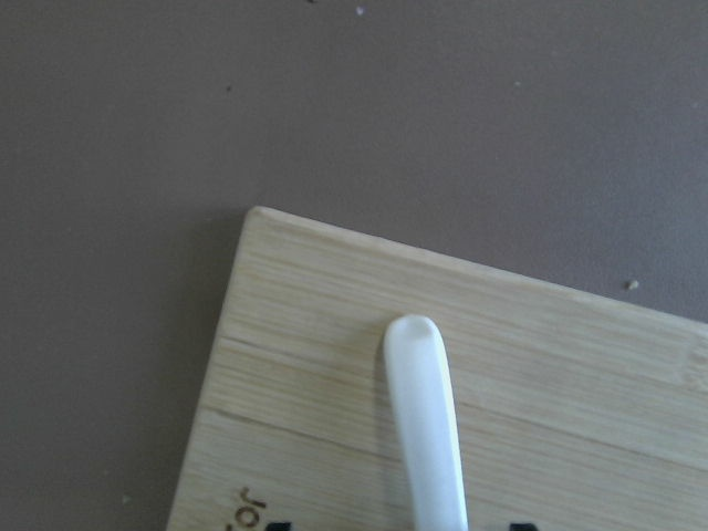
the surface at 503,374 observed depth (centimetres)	15
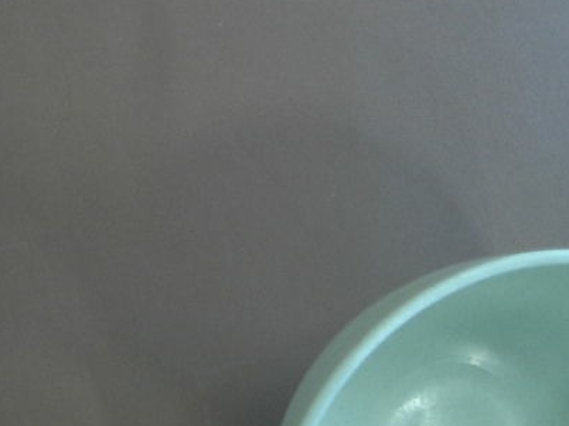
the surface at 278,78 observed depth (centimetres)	22
